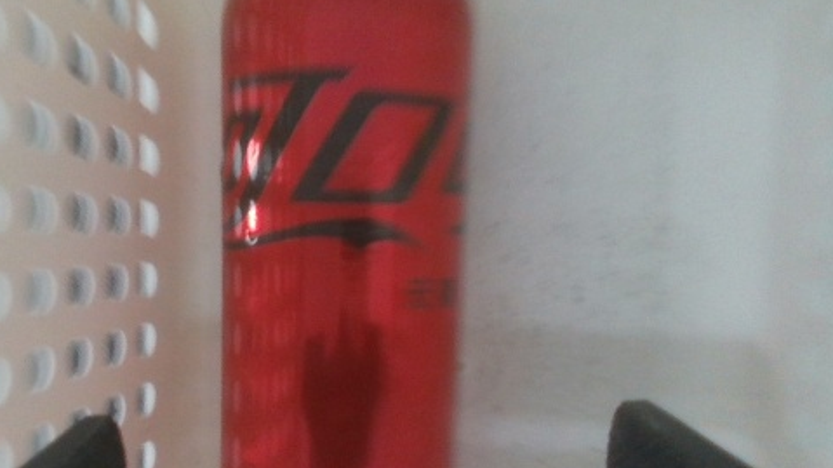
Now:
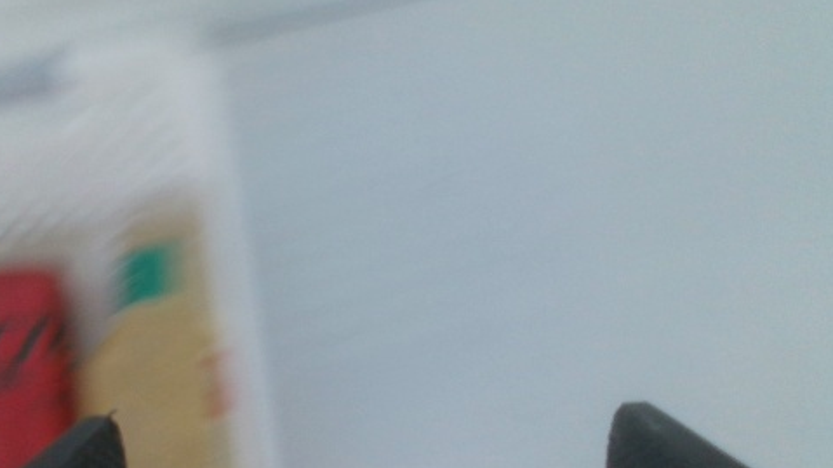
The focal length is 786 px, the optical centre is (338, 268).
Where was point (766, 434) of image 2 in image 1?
out of view
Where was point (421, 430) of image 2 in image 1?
out of view
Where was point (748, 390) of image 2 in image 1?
out of view
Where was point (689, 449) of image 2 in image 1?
on the gripper
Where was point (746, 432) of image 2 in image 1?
out of view
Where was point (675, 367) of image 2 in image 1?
out of view
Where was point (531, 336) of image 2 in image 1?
out of view
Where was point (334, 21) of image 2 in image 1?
out of view
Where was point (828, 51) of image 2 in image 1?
out of view
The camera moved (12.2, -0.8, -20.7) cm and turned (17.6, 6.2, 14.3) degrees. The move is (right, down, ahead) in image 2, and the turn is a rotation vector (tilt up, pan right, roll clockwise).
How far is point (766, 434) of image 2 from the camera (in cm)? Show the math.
In image 1: out of view, so can't triangulate
Depth: about 40.5 cm
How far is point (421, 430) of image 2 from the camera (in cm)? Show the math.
In image 1: out of view, so can't triangulate
Depth: about 41.2 cm
